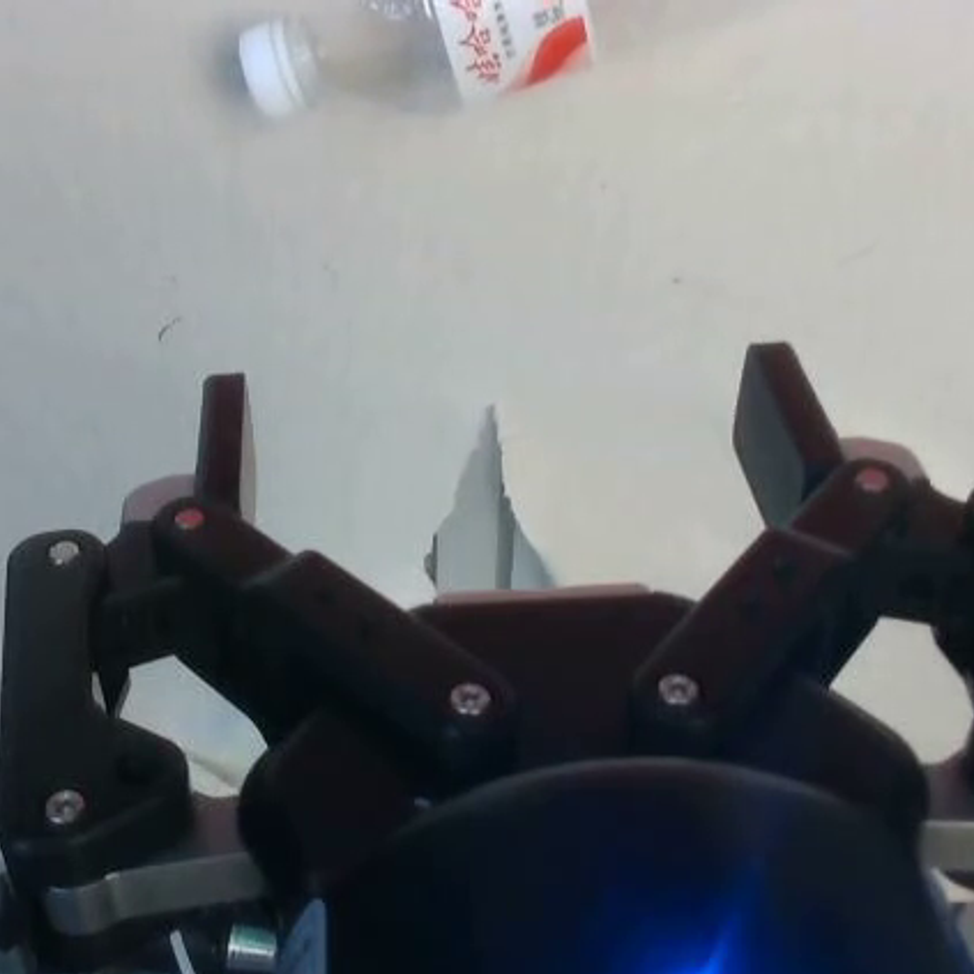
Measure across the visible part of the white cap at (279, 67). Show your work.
Actual span ≈ 2.6 cm
Edges: (244, 77), (313, 59)
Span in pixels = √((313 - 244)² + (77 - 59)²) = 71 px
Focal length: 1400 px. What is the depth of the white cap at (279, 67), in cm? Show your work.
Distance = focal length · actual span / span in pixels = 1400 · 2.6 / 71 = 51.3 cm
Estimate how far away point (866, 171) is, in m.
0.58
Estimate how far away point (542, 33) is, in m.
0.48
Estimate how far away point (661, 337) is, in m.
0.64
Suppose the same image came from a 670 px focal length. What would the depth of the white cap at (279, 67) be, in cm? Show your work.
Distance = focal length · actual span / span in pixels = 670 · 2.6 / 71 = 24.5 cm
